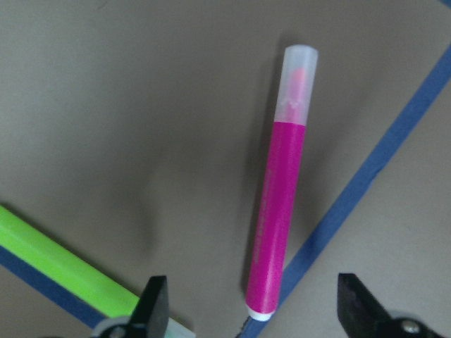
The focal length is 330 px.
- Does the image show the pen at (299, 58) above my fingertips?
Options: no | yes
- yes
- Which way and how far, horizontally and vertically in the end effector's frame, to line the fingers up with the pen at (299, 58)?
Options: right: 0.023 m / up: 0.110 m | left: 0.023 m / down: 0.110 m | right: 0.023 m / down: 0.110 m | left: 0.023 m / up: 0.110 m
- right: 0.023 m / up: 0.110 m
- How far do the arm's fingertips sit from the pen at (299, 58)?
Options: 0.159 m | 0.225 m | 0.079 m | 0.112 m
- 0.112 m
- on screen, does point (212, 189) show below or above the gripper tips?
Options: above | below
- above
